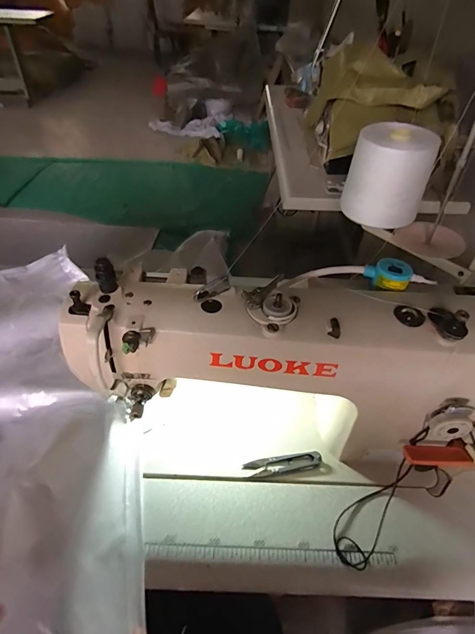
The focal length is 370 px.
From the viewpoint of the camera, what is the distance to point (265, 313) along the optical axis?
37.0cm

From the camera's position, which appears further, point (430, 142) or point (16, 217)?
point (16, 217)

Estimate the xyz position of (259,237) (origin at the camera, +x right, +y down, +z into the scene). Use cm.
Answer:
(14.7, -52.0, 244.6)

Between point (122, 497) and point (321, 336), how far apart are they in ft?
1.007

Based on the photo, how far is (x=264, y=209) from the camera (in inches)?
100.63

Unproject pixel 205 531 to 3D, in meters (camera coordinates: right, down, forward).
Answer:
(-0.037, 0.248, 0.429)

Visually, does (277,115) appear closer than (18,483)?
No

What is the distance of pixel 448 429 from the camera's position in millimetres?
389

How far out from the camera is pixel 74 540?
39.9cm

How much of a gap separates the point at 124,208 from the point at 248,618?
2.300 metres

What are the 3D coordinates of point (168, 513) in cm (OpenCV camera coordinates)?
(-8.1, 23.3, 44.2)

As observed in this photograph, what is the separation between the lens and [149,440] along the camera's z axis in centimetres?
50.6

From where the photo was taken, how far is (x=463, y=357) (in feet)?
1.180

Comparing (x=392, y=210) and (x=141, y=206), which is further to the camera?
(x=141, y=206)

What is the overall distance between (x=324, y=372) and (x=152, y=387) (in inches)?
7.37

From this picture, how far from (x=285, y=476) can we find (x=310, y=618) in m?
0.834

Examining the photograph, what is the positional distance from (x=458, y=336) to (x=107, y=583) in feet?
1.412

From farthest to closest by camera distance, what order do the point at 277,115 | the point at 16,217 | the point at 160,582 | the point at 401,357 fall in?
the point at 16,217 → the point at 277,115 → the point at 160,582 → the point at 401,357

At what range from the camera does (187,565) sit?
1.343 feet

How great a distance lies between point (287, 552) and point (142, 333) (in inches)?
11.66

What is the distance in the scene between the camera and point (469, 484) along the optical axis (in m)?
0.484

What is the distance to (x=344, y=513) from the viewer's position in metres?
0.448

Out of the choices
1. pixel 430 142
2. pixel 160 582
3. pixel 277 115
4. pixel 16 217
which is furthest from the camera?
pixel 16 217
